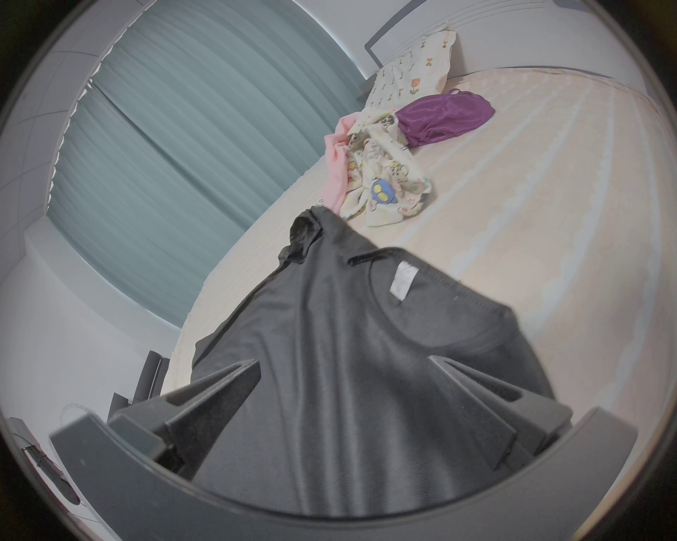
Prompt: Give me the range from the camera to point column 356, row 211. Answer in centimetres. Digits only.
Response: 29.5

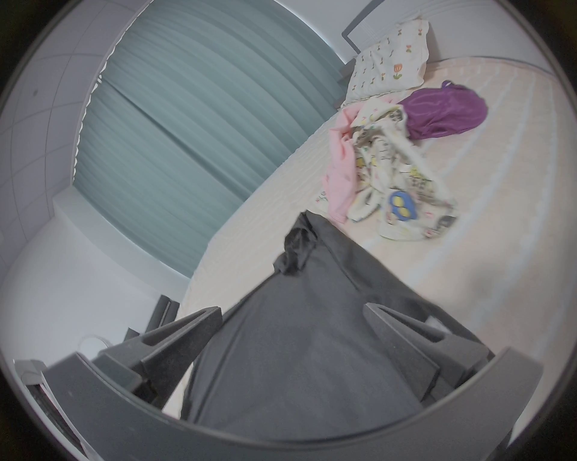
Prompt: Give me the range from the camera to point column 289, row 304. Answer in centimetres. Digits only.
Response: 24.5

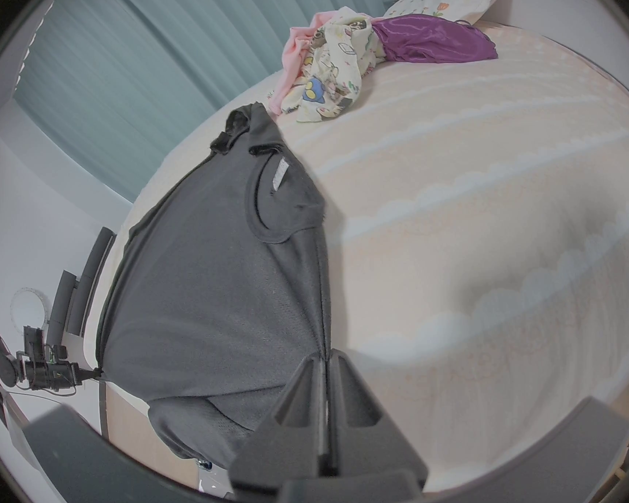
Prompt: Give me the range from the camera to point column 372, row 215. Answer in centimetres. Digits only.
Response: 12.2

